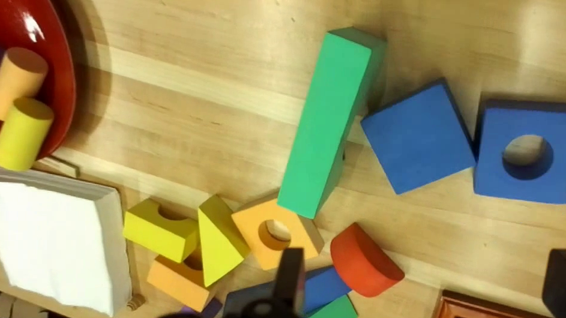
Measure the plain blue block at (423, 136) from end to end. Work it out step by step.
True span ≈ 7.7 cm
Endpoints: (377, 157), (462, 120)
Span in pixels = √((462 − 377)² + (157 − 120)²) = 93 px
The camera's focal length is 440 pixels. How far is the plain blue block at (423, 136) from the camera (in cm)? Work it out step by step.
Distance from the camera = focal length × true span ÷ span in pixels = 440 × 7.7 ÷ 93 = 36.4 cm
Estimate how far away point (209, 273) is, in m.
0.487
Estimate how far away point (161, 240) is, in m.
0.485
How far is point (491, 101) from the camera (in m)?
0.368
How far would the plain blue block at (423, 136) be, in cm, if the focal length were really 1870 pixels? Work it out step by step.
Distance from the camera = focal length × true span ÷ span in pixels = 1870 × 7.7 ÷ 93 = 154.8 cm
